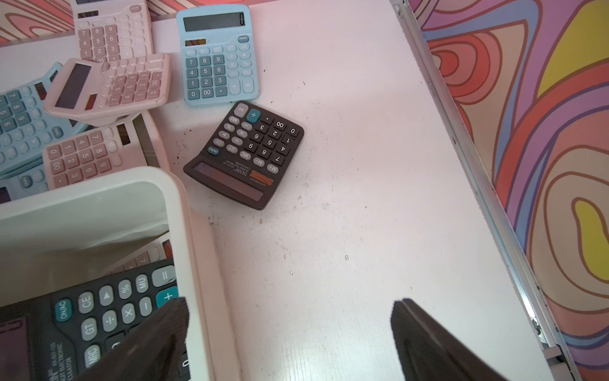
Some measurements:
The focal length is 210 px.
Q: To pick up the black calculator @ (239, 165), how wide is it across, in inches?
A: Around 4.7 inches, I'd say.
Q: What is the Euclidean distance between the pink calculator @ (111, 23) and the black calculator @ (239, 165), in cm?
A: 33.5 centimetres or so.
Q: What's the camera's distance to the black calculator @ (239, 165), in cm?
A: Around 29.6 centimetres.
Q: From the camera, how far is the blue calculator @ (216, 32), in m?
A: Approximately 0.350 metres.
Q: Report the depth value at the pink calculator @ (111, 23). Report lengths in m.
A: That's 0.359 metres.
